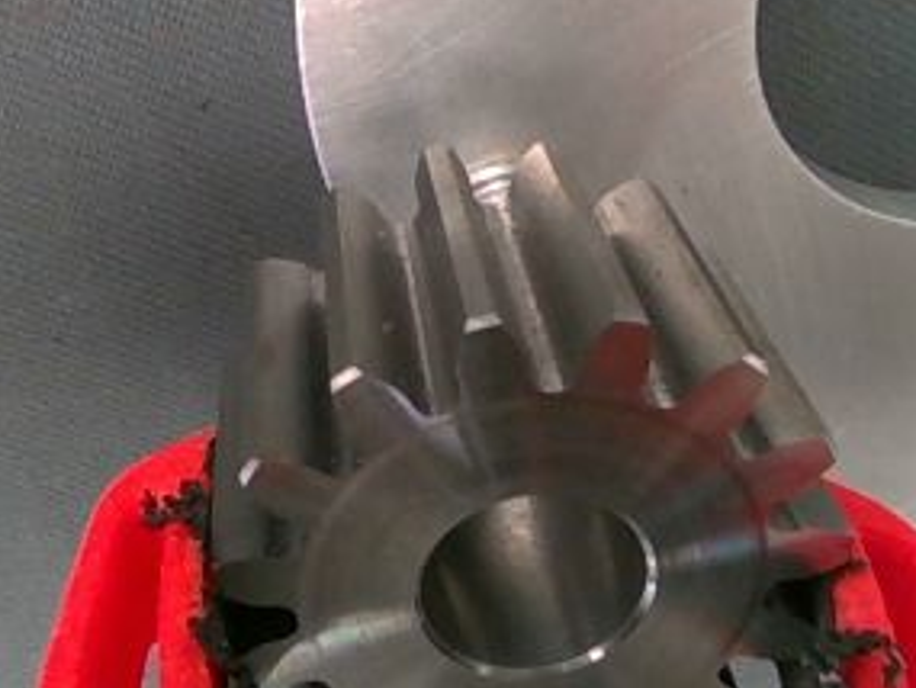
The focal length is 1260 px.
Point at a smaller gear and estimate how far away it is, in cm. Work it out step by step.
Pixel: (519, 477)
Edges: (236, 621), (760, 340)
Apparent size = sqrt((760 - 236)^2 + (621 - 340)^2) = 595 px
True size ≈ 3.8 cm
Depth = focal length * true size / apparent size = 1260 * 3.8 / 595 = 8.0 cm
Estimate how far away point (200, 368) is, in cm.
14.7
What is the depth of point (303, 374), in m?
0.084
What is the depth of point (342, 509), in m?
0.077
